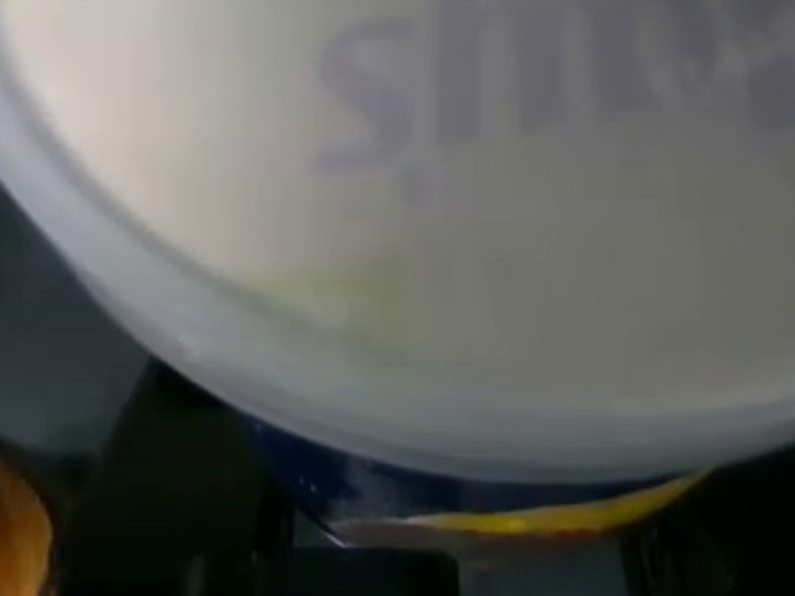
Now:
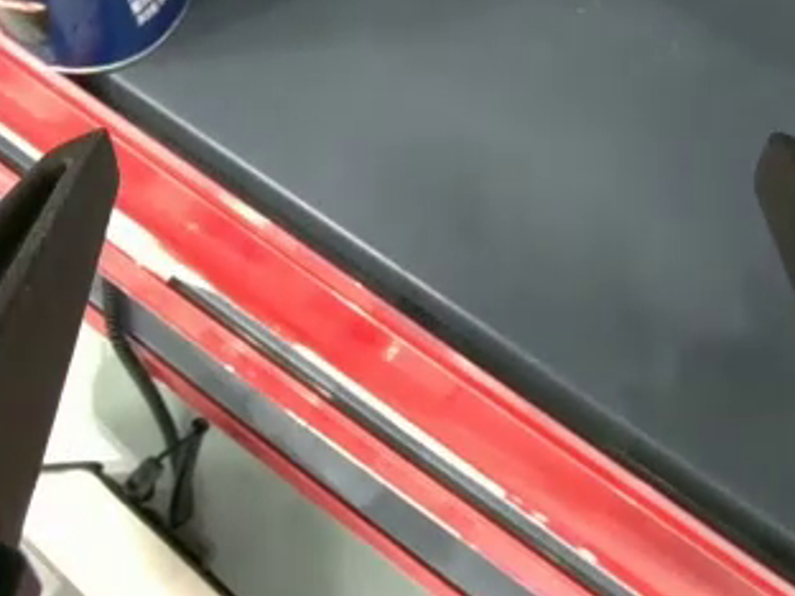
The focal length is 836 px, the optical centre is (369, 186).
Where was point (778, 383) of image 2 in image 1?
out of view
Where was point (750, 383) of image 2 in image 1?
out of view
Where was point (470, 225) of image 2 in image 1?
out of view
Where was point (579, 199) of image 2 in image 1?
out of view
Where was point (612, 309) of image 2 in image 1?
out of view
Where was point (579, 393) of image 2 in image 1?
out of view
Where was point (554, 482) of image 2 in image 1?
out of view
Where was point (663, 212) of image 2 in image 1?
out of view
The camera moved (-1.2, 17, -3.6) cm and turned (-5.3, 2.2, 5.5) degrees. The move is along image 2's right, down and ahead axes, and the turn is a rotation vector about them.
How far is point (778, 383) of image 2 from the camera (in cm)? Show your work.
Match in image 1: out of view, so can't triangulate
Estimated depth ≈ 20.7 cm
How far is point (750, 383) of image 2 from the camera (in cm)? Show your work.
Match in image 1: out of view, so can't triangulate
Estimated depth ≈ 20.6 cm
